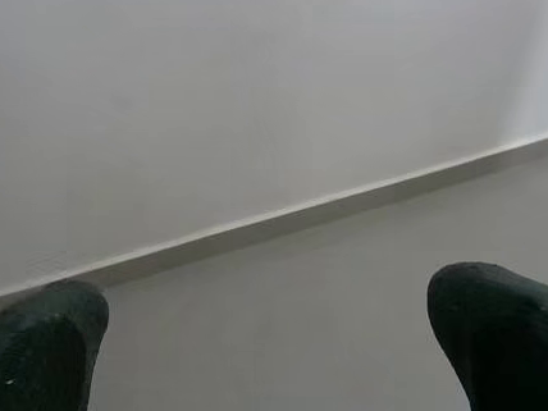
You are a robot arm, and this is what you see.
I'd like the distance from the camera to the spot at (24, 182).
90.1 cm
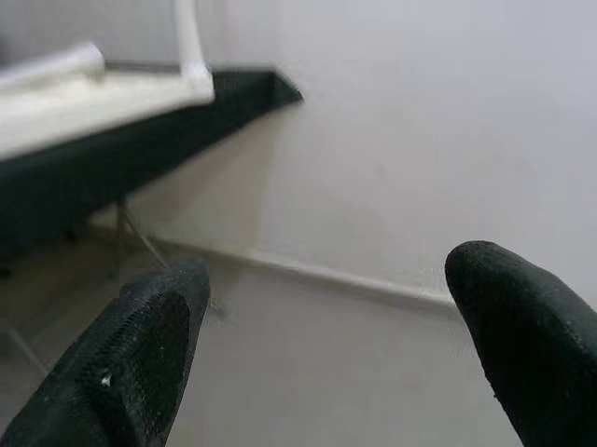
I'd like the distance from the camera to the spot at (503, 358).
7.7 cm
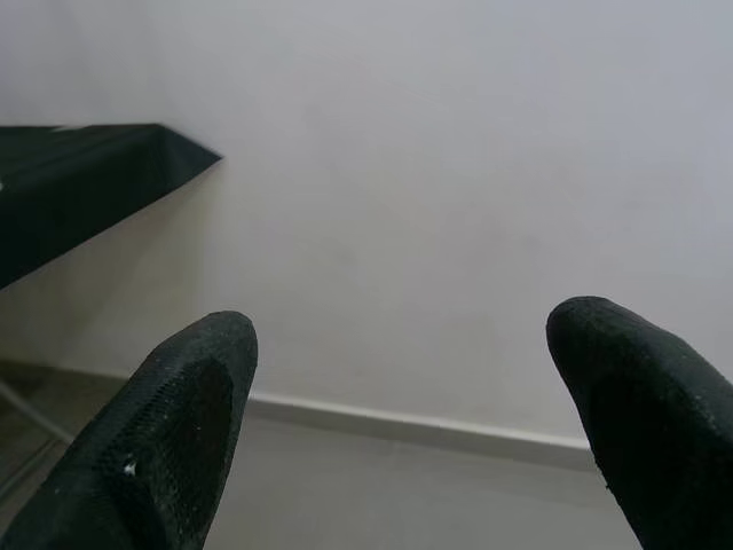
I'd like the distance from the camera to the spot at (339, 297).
77.6 cm
